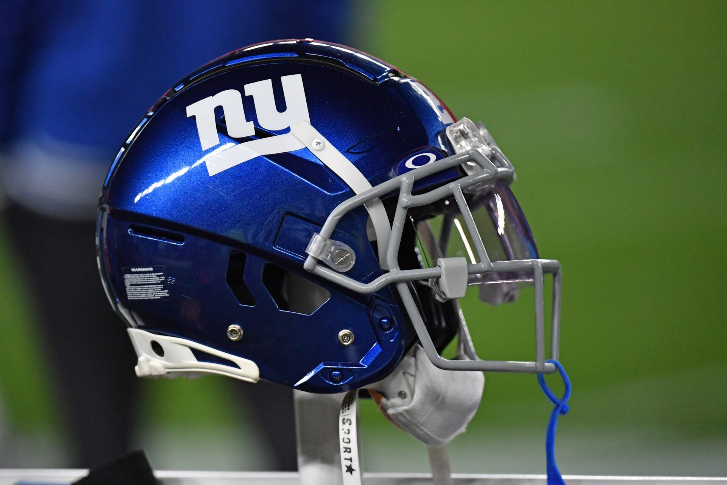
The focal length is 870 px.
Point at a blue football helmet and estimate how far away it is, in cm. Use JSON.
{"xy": [311, 224], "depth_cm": 61.4}
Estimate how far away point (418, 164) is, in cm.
61.7
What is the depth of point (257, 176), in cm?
61.8
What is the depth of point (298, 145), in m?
0.617
